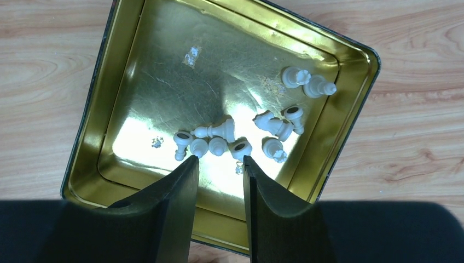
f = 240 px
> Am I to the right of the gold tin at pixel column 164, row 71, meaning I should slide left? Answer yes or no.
yes
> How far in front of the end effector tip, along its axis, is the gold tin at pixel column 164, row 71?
Something like 78 millimeters.
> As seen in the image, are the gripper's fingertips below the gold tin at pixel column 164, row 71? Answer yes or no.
Yes.
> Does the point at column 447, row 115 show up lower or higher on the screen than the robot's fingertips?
In the photo, the point at column 447, row 115 appears higher than the robot's fingertips.
